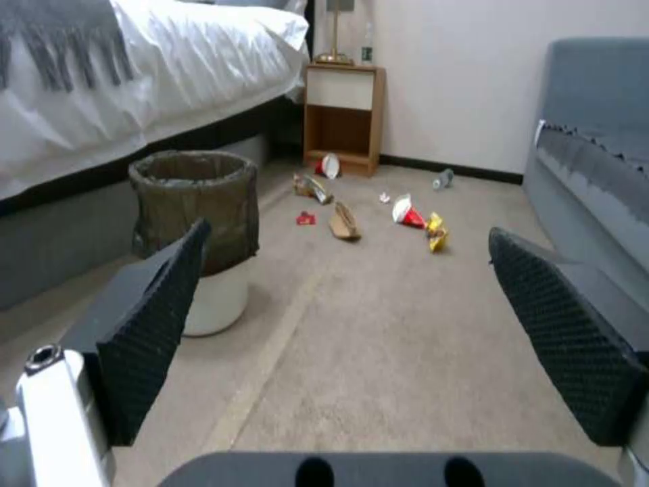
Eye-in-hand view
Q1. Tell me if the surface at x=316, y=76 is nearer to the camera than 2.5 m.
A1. Yep.

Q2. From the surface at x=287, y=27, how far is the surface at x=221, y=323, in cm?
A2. 110.5 cm.

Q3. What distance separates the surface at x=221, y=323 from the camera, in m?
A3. 0.703 m.

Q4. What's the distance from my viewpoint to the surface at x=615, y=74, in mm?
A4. 1375 mm.

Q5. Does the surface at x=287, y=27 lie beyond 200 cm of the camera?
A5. Nope.

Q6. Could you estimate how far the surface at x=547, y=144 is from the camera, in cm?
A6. 126.4 cm.

